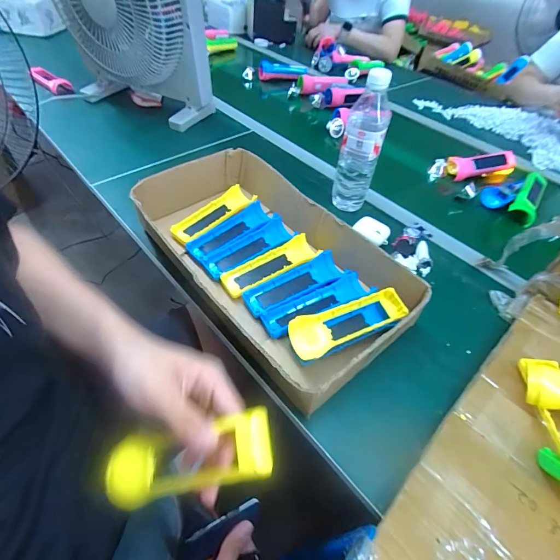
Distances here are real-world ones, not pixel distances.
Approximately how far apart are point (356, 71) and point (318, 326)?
1146mm

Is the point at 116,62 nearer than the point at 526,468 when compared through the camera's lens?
No

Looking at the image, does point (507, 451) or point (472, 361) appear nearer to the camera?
point (507, 451)

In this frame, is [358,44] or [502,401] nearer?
[502,401]

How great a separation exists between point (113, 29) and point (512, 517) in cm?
102.8

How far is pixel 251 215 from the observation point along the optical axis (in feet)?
1.856

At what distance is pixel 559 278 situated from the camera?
1.490 feet

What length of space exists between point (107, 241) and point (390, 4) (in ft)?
5.958

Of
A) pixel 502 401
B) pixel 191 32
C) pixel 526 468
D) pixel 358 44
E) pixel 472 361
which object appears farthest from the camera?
pixel 358 44

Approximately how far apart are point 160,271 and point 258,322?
142.6 centimetres

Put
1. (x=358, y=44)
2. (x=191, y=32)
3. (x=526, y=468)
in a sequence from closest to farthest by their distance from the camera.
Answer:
(x=526, y=468) < (x=191, y=32) < (x=358, y=44)

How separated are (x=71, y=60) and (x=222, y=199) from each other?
115.6 centimetres

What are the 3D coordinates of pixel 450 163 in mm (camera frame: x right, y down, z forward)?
(405, -276, 765)

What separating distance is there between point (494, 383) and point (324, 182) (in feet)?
1.536

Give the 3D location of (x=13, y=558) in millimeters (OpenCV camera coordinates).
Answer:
(-219, 229, 265)

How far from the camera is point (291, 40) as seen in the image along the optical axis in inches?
58.14

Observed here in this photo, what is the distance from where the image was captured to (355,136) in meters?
0.518

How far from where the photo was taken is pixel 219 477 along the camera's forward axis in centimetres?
24.2

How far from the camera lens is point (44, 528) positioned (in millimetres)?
288

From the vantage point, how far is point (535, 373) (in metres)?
0.365

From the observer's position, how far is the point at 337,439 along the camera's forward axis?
35.4cm

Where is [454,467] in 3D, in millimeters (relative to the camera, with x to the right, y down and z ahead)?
(172, 185, 318)

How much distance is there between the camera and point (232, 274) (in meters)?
0.477
